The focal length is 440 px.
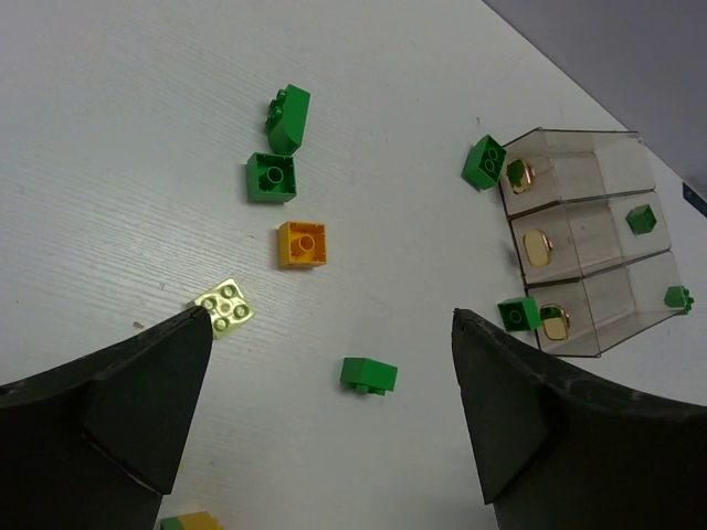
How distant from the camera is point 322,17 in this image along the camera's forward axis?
0.401 metres

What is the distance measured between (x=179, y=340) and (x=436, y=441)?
32.4 centimetres

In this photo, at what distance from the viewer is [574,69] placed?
1.953 feet

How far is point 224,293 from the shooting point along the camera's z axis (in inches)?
11.57

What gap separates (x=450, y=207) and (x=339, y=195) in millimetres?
130

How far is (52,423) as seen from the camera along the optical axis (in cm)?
7.0

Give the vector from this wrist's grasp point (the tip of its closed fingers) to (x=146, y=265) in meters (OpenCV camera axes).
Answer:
(-0.129, -0.019, 0.141)

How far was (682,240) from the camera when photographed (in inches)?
27.65

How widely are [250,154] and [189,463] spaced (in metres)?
0.229

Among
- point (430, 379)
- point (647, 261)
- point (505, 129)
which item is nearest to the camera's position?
point (430, 379)

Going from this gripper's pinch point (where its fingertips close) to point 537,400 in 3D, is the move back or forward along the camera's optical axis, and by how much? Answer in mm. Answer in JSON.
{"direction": "back", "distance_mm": 68}

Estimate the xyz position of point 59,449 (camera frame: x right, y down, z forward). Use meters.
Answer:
(-0.048, 0.030, 0.072)

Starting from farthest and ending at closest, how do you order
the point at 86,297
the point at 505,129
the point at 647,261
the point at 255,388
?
the point at 647,261 → the point at 505,129 → the point at 255,388 → the point at 86,297

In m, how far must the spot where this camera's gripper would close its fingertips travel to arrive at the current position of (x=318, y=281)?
0.206

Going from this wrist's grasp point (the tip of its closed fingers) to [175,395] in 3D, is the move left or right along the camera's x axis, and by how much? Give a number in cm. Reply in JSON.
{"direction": "left", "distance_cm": 4.1}

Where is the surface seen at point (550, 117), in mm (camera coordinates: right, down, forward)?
(270, -200, 566)

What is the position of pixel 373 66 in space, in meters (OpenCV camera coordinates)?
(0.028, -0.199, 0.424)

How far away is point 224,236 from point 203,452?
15.0cm

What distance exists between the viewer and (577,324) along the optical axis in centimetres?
43.6

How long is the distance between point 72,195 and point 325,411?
0.233m

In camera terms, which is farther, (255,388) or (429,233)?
(429,233)

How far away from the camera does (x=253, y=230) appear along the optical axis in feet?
1.093

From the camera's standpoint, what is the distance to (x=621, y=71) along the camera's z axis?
1.910 ft

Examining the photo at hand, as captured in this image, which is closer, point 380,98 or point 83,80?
point 83,80

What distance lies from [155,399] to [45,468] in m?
0.038

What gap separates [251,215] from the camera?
0.335 meters
